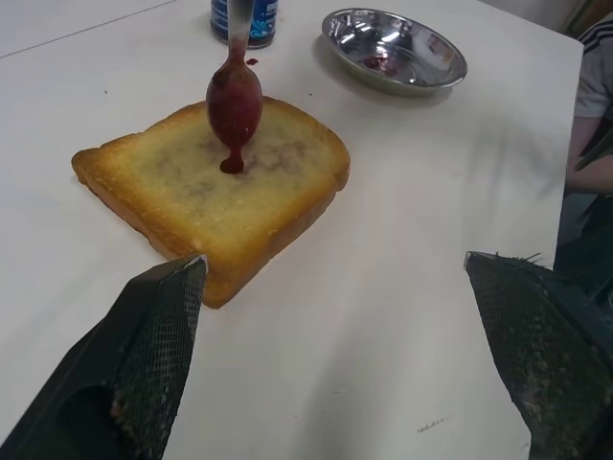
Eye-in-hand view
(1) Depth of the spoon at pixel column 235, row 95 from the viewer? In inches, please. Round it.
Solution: 7
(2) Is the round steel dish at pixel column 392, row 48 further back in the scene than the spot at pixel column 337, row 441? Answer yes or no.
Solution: yes
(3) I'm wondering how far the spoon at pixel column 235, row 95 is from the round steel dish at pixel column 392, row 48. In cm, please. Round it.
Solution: 29
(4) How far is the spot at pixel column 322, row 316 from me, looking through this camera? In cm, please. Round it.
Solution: 19
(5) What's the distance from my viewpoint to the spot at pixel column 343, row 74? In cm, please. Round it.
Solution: 35
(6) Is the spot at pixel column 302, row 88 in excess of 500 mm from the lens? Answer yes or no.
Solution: no
